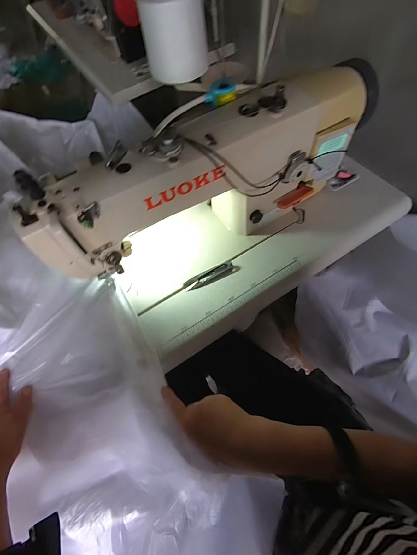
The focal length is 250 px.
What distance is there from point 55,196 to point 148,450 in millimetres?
386

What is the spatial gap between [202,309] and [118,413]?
0.214 metres

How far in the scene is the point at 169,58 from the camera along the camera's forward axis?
0.654 metres

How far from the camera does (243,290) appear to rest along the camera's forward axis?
475 mm

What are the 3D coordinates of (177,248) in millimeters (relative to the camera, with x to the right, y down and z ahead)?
(-68, -64, 555)

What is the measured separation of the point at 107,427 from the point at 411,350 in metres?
0.654

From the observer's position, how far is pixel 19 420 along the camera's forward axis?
1.247ft

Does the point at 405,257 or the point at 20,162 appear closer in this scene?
the point at 405,257

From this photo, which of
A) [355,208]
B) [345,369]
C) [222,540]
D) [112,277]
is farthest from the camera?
[345,369]

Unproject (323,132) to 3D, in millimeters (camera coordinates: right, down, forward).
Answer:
(189, -239, 415)

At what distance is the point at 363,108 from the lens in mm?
434

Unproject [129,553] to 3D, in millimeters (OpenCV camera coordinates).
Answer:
(-117, 412, 375)

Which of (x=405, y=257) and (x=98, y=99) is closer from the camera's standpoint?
(x=405, y=257)

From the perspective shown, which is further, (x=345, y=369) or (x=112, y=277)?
(x=345, y=369)

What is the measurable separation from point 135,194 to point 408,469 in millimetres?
472

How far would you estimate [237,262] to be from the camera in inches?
19.75

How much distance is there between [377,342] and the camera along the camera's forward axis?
2.010ft

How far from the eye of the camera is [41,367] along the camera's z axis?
0.424 m

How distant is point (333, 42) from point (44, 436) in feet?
3.918

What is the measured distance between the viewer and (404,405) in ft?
1.902

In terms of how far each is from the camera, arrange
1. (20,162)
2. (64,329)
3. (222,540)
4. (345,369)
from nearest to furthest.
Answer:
(222,540)
(64,329)
(345,369)
(20,162)

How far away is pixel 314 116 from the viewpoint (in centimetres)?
39.6

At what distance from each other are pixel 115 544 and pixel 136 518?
1.60 inches
